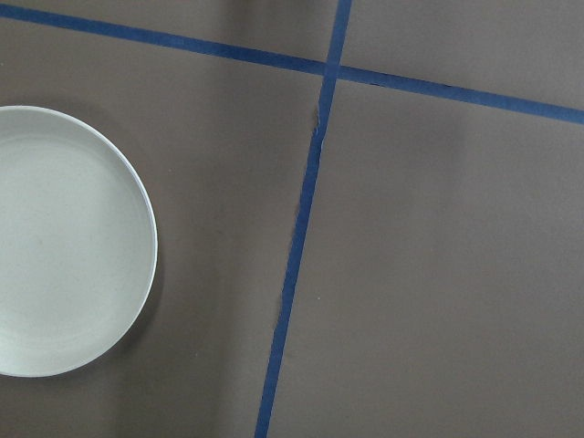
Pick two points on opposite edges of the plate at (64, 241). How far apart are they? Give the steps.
Actual span ≈ 18.7 cm
Opposite edges: (79, 120), (79, 367)
Apparent span = 367 - 120 = 247 px
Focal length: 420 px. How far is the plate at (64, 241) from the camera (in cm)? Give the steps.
Depth = focal length · actual span / apparent span = 420 · 18.7 / 247 = 31.8 cm
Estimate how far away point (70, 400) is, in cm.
34.3
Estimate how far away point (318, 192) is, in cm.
32.4
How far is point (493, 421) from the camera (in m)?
0.333
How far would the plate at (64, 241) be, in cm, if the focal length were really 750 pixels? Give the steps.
Depth = focal length · actual span / apparent span = 750 · 18.7 / 247 = 56.8 cm
